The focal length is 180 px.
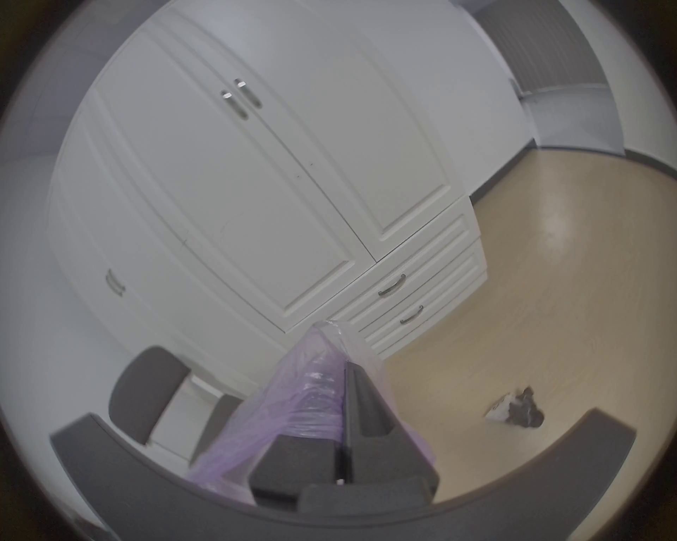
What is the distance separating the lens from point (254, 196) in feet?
1.404

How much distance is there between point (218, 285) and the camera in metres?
0.504

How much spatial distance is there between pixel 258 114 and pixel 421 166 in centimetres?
46.4

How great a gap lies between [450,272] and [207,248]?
821 millimetres

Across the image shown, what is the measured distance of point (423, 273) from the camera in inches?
23.64

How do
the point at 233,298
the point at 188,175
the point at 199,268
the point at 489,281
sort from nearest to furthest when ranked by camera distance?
the point at 188,175 < the point at 199,268 < the point at 233,298 < the point at 489,281

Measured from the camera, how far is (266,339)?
2.021 ft

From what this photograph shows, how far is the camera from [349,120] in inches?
15.33

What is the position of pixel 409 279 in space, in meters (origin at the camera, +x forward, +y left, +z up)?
(0.605, -0.248, -0.031)

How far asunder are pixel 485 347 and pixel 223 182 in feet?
3.234

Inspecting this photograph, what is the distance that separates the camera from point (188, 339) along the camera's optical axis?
56.3 centimetres

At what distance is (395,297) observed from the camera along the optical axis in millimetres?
626

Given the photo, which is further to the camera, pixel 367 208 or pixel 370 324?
pixel 370 324

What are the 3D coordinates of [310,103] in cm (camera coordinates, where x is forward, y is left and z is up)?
(35.5, 7.0, 42.0)

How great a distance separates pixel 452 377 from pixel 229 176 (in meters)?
0.944

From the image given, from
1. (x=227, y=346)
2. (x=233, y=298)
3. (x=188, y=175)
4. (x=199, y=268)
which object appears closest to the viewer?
(x=188, y=175)

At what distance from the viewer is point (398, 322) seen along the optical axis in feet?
2.257

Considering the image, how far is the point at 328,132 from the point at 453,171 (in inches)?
15.82

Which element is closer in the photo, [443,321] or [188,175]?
[188,175]

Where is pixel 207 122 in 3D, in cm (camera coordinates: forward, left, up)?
(32.2, 33.4, 38.0)

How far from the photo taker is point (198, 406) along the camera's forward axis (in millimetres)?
745

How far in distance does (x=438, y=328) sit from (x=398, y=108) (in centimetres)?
82.3

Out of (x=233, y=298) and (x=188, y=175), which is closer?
(x=188, y=175)
